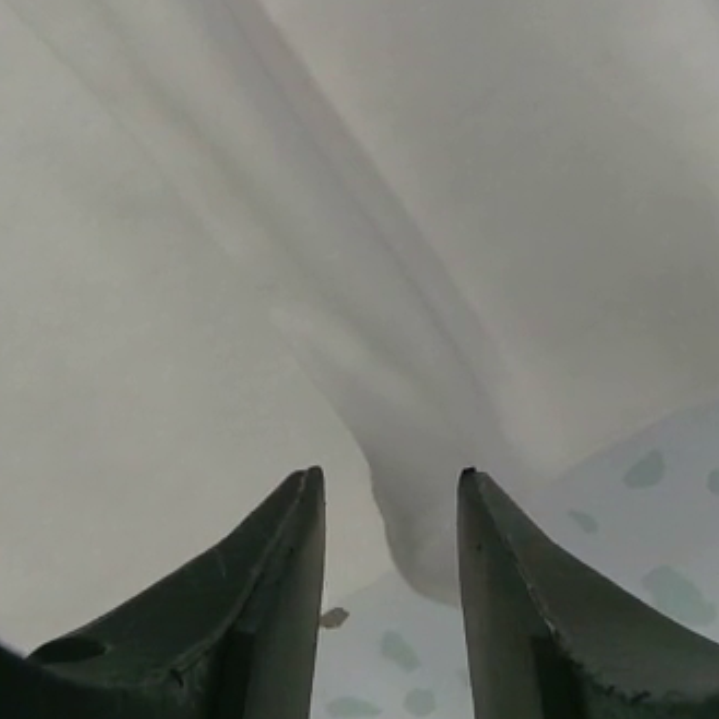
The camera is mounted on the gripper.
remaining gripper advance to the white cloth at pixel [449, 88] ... 5.6 cm
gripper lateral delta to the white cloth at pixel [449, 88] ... 1.1 cm right
